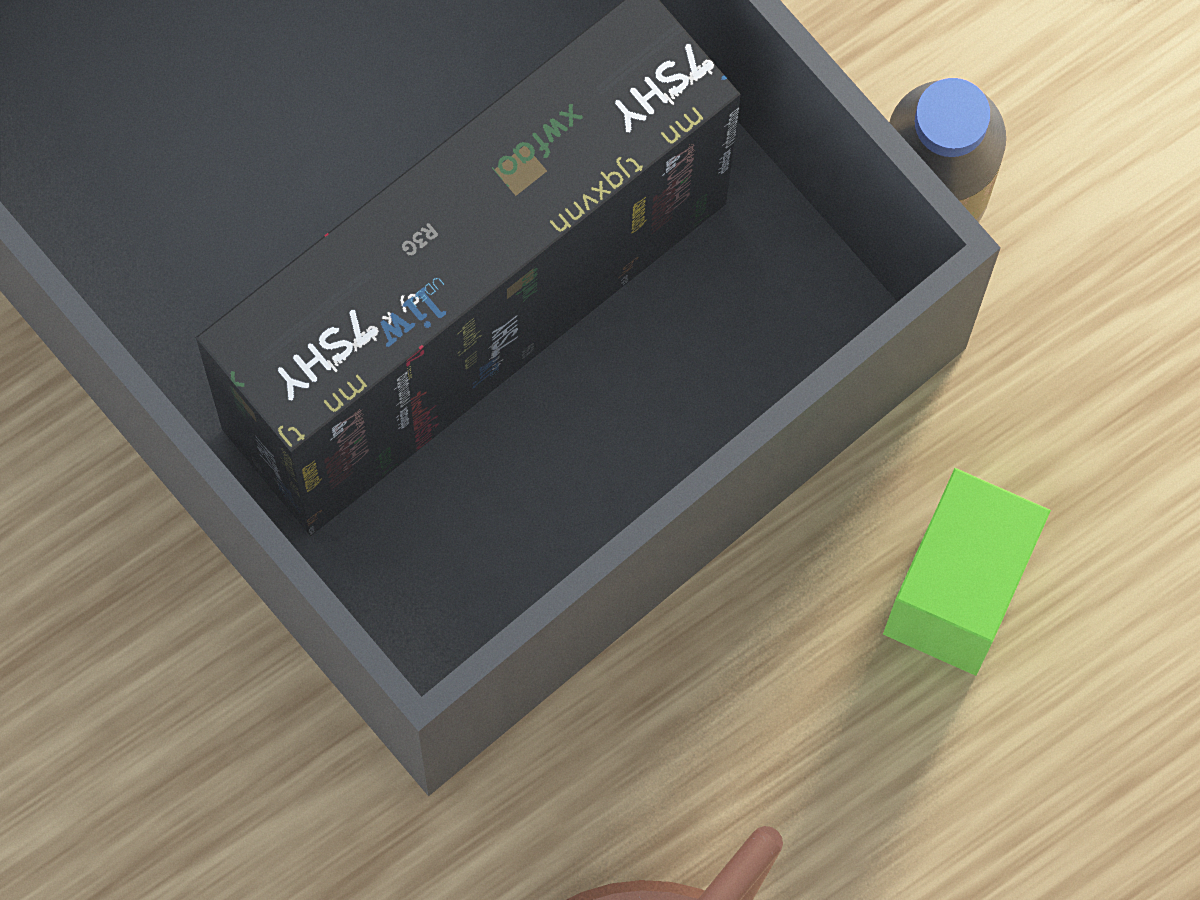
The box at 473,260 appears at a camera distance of 1.99 metres.
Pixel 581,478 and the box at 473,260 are 0.18 metres apart.
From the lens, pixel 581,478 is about 2.14 metres away.
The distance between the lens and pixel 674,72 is 2.00 metres.
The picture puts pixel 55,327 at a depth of 2.06 metres.
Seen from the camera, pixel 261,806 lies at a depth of 2.11 metres.
